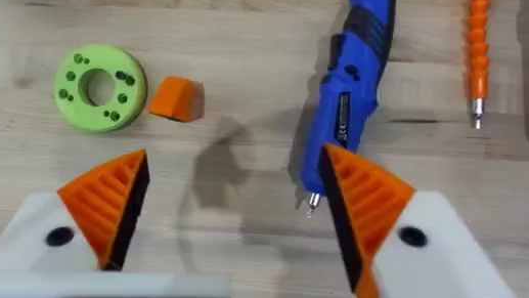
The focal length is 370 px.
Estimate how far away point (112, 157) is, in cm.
39.0
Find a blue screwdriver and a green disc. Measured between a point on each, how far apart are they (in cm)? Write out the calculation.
Blue screwdriver: at (360, 46), depth ≈ 33.9 cm
Green disc: at (94, 58), depth ≈ 37.2 cm
Offset in the image plane ≈ 25.2 cm
Depth offset = 37.2 - 33.9 = 3.3 cm
Distance = sqrt(offset in the image plane^2 + depth offset^2) = sqrt(25.2^2 + 3.3^2) = 25.4 cm
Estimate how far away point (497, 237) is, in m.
0.365
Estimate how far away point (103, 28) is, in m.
0.393
